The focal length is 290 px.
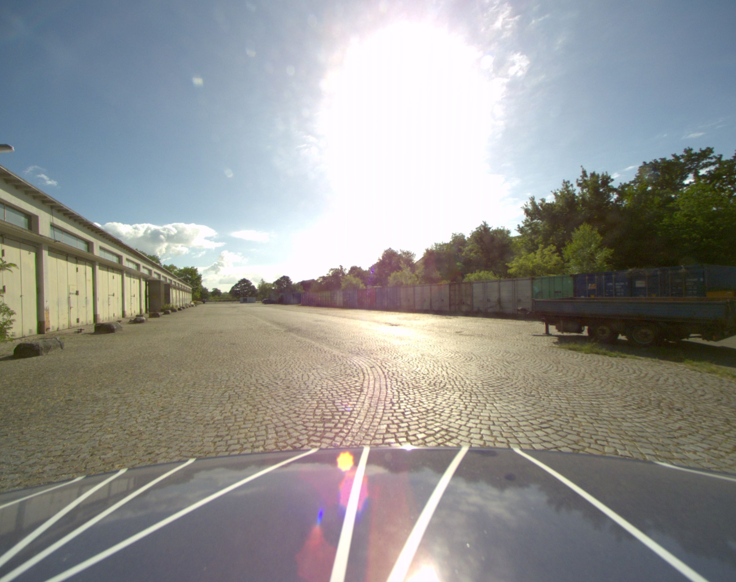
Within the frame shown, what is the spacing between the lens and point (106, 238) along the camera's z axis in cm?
1859

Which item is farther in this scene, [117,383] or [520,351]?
[520,351]

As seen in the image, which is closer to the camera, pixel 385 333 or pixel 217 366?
pixel 217 366

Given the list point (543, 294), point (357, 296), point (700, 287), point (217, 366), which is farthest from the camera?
point (357, 296)

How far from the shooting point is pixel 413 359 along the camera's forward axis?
25.4 feet

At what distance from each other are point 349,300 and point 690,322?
37.3m

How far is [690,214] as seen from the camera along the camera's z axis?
2939 centimetres

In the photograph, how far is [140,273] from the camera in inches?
1028

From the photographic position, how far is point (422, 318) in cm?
2101

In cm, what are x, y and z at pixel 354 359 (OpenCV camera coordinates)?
(-38, 192, 802)

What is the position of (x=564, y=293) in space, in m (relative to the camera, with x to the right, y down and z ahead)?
(11.40, 0.18, 16.92)

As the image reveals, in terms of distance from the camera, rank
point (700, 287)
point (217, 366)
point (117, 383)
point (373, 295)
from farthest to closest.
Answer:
1. point (373, 295)
2. point (700, 287)
3. point (217, 366)
4. point (117, 383)

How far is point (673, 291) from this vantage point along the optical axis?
12976 mm

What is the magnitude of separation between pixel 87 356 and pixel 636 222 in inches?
1574

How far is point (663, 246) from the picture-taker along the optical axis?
30.6 meters

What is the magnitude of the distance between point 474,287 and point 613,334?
14234mm

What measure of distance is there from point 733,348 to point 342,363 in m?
11.0

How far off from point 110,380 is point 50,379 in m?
1.25

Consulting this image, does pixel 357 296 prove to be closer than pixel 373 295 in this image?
No

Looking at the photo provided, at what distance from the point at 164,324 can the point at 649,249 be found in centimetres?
4506

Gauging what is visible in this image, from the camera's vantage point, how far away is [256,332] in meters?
14.8

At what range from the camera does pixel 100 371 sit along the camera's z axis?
638 cm

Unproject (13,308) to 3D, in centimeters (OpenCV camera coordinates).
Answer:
(-1262, 64, 1035)
